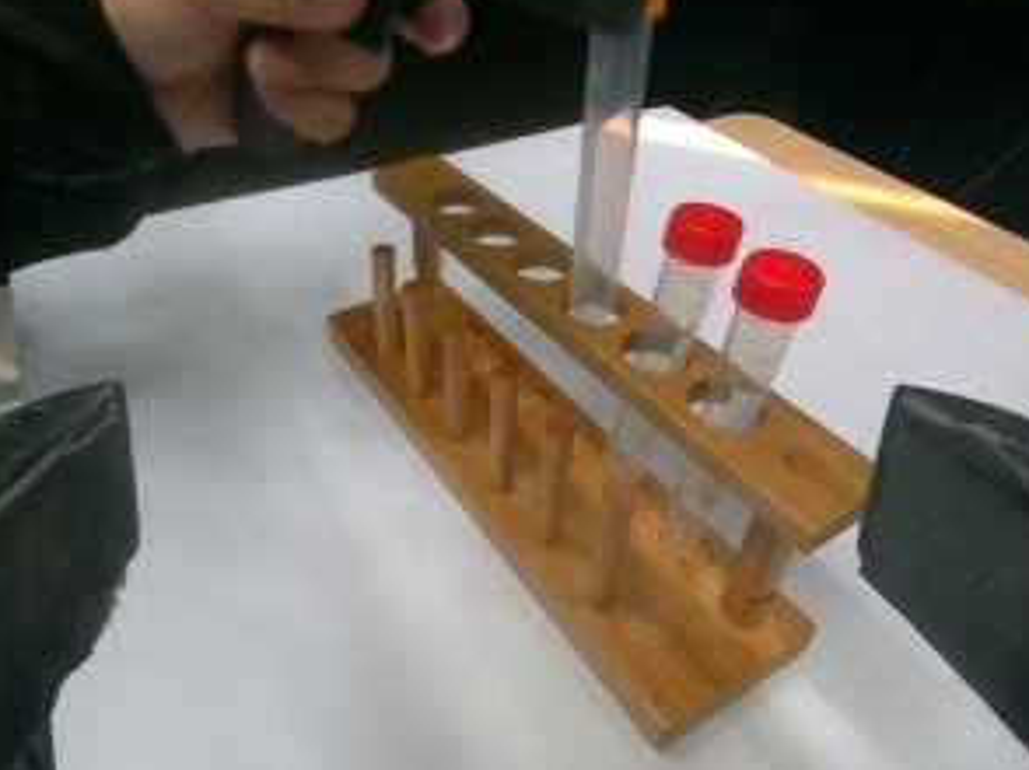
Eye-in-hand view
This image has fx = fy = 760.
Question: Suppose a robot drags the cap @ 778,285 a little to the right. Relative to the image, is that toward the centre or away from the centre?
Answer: away from the centre

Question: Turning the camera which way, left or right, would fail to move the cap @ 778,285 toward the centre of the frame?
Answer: left

